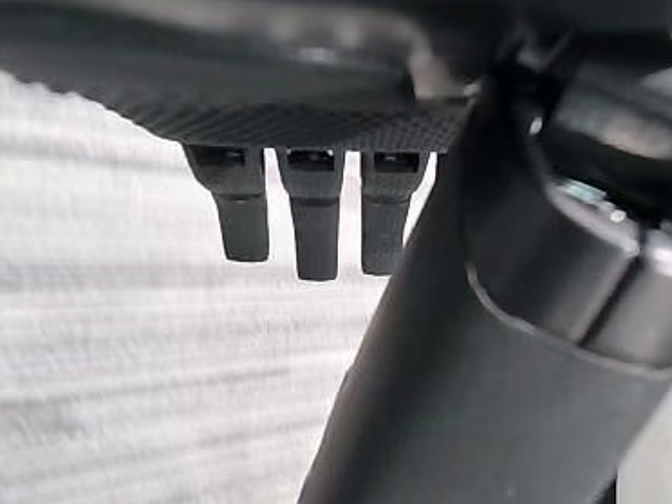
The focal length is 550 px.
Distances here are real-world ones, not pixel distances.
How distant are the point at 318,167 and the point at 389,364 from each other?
7.2 centimetres

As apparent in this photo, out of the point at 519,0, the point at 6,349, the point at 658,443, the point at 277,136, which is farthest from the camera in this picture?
the point at 658,443

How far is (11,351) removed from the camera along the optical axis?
53.7 cm

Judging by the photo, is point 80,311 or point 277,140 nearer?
point 277,140

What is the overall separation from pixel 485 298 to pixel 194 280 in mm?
609

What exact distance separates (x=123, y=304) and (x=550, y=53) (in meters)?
0.596

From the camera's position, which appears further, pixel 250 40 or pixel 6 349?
pixel 6 349

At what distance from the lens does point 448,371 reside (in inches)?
2.11

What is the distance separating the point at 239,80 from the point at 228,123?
14 mm

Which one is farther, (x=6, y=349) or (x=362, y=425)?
(x=6, y=349)

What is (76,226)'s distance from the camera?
0.581 m

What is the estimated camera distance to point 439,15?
51 mm

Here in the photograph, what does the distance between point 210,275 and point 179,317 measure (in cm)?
6.0

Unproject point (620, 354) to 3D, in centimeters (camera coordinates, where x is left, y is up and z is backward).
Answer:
(-2.7, -1.0, -5.0)

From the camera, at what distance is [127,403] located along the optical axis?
58.0cm

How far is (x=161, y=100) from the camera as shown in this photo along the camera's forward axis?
2.61 inches

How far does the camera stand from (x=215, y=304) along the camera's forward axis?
2.109 ft

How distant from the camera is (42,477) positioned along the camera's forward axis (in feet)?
1.745

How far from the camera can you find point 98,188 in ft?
1.957

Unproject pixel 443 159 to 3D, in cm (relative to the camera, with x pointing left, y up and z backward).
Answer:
(-1.2, 1.0, -6.3)

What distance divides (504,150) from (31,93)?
2.072 feet

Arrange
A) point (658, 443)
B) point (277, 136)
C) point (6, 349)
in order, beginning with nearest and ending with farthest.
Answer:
1. point (277, 136)
2. point (6, 349)
3. point (658, 443)

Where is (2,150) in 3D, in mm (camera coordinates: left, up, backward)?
(320, 94, -561)
